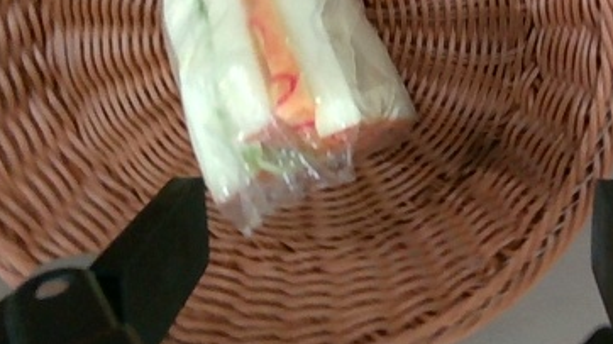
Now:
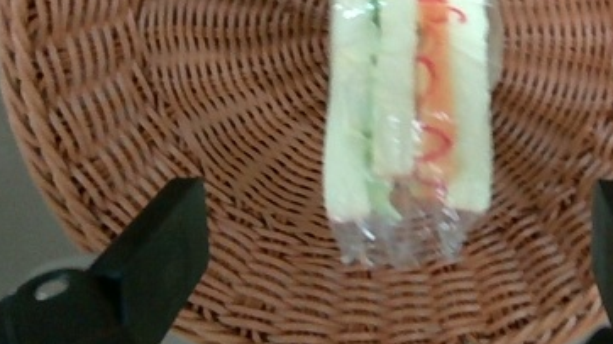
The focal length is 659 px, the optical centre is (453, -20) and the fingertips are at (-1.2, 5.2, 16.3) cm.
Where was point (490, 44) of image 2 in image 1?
out of view
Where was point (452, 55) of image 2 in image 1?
[277, 1]
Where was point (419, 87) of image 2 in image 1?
[258, 49]
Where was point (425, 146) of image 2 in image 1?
[277, 94]
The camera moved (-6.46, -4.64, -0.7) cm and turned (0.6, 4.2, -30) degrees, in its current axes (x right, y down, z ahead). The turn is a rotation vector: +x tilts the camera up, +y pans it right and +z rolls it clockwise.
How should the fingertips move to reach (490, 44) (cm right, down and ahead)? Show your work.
Same point in image 1: out of view, so can't triangulate
Estimated depth ≈ 21.4 cm
Right of the camera = (x - centre x) · depth / focal length = (490 - 453) · 21.4 / 659 = 1.2 cm
Down from the camera = (y - centre y) · depth / focal length = (44 - (-20)) · 21.4 / 659 = 2.1 cm
Offset = (right, down, depth) - fingertips = (1.2, 2.1, 21.4) - (-1.2, 5.2, 16.3) = (2.4, -3.1, 5.1) cm
Between the fingers? no
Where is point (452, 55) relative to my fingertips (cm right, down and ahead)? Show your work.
Same point in image 1: (277, 1)
Lens distortion: small
With the camera's turn undone = (277, 1) rotated by (-0.6, -4.2, 30) degrees = (238, -97)
Disparity in x = 238 - 452 = -214 px
Pixels from centre = 238 - 453 = -215 px
Depth = (focal length · move right - pixels from centre · move ahead) / disparity = (659 · (-6.46) - (-215) · (-0.7)) / (-214) = (-4257.14 - 150.5) / (-214) = -4407.64 / (-214) = 20.6 cm
Right of the camera = (x - centre x) · depth / focal length = (452 - 453) · 20.6 / 659 = 0.0 cm
Down from the camera = (y - centre y) · depth / focal length = (55 - (-20)) · 20.6 / 659 = 2.3 cm
Offset = (right, down, depth) - fingertips = (0.0, 2.3, 20.6) - (-1.2, 5.2, 16.3) = (1.2, -2.9, 4.3) cm
Between the fingers? no
